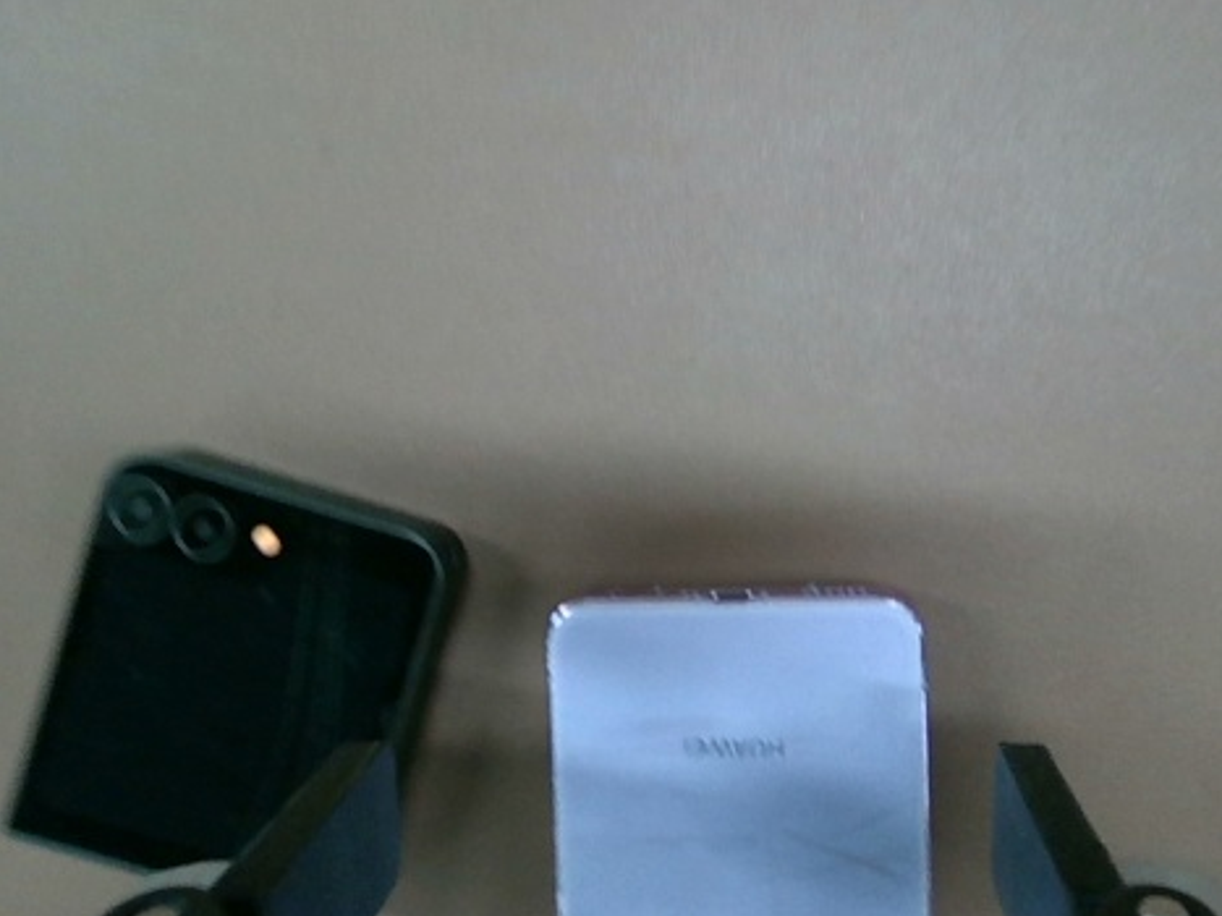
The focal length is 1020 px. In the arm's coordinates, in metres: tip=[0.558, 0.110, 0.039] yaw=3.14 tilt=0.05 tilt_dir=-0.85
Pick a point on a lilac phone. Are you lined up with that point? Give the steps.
Lilac phone: pixel (739, 789)
Spot straight below the gripper: (710, 703)
Gap right in the image ~ 0.006 m
Gap up in the image ~ -0.017 m
Image right, in the arm's axes = (cos(yaw), sin(yaw)) = (cos(3.14), sin(3.14)) = (-1.000, 0.002)
Image up, in the arm's axes = (-sin(yaw), cos(yaw)) = (-0.002, -1.000)
Move = gap right * image right + gap up * image up = 0.006 * (-1.000, 0.002) + (-0.017) * (-0.002, -1.000) = (-0.006, 0.017) m
Target = tip + move = (0.558, 0.110) + (-0.006, 0.017) = (0.552, 0.127) m
Distance to move = sqrt((-0.006)**2 + 0.017**2) = 0.018 m
Lined up (within 0.02 m)? 0.018 < 0.02, so yes
